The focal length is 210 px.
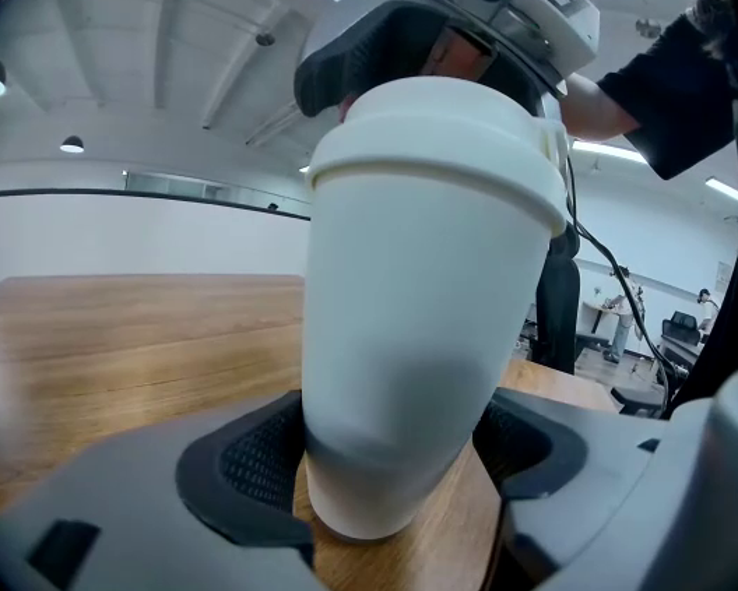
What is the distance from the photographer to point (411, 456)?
0.240ft

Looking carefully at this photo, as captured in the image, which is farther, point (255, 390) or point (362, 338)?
point (255, 390)

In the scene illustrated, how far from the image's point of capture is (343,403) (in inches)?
2.79

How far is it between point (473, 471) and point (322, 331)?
17.9 cm

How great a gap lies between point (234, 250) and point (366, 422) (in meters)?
0.79

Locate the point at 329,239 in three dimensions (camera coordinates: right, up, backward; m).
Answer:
(-0.012, 0.017, -0.063)

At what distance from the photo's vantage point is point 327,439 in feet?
0.27

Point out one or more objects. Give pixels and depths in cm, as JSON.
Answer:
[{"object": "white travel cup", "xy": [417, 327], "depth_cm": 5.7}]

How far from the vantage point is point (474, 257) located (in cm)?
5.1

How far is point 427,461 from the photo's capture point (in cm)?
7.6

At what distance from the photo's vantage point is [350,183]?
2.18 inches

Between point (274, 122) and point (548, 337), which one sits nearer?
point (548, 337)

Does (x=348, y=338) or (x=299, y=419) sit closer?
(x=348, y=338)

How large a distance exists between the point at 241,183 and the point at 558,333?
630.5 cm

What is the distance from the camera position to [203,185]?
4088mm

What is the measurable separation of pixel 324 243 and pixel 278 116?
534.1cm

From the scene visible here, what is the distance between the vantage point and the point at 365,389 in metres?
0.07

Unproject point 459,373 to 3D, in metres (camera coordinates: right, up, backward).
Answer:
(0.028, -0.025, -0.061)
